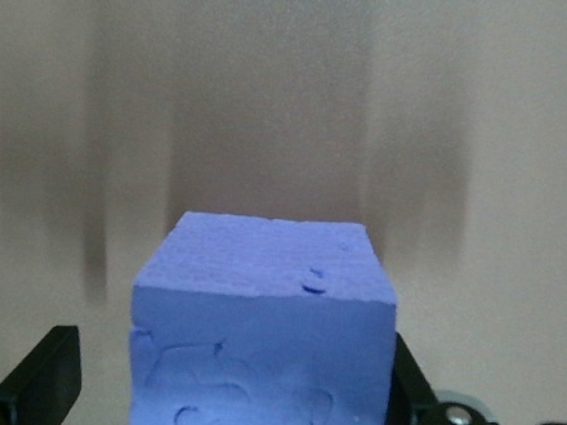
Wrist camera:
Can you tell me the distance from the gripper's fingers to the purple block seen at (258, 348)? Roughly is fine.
roughly 6 centimeters
